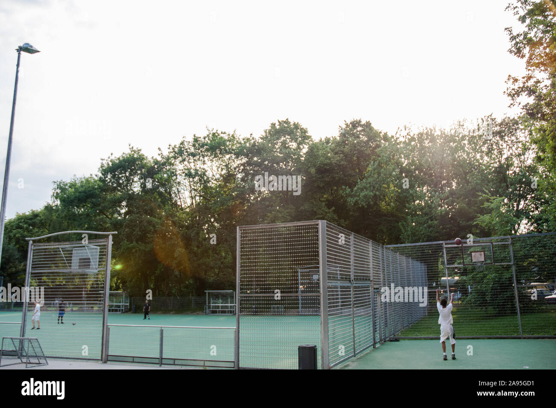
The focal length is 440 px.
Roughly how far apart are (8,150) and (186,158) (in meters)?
33.0

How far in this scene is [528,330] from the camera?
16875 mm

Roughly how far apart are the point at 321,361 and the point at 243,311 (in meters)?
2.36

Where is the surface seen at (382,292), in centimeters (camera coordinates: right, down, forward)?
(388, 327, 1633)

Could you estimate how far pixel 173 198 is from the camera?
50656 mm

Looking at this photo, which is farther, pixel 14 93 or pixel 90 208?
pixel 90 208

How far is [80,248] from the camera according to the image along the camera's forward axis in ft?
42.1

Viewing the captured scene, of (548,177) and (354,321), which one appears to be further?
(548,177)

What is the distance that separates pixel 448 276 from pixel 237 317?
1020cm

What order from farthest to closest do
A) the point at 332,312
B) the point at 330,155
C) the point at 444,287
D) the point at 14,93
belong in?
the point at 330,155
the point at 444,287
the point at 14,93
the point at 332,312

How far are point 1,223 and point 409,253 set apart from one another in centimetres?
1679

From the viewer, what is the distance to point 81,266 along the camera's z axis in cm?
1270

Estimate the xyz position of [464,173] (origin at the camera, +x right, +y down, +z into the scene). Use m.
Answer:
(15.39, -2.51, 36.47)

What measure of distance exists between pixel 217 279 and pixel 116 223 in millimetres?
11573

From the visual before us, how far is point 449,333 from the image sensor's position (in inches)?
475

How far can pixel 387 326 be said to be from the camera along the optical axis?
1677cm

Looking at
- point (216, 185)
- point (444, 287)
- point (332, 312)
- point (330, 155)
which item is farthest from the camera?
point (216, 185)

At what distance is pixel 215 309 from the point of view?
125ft

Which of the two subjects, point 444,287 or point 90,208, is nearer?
point 444,287

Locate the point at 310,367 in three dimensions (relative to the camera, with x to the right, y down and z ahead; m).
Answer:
(0.67, 3.39, 9.19)

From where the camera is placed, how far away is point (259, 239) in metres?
13.1

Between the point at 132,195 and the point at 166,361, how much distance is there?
122 ft

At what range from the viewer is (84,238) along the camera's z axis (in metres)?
13.7
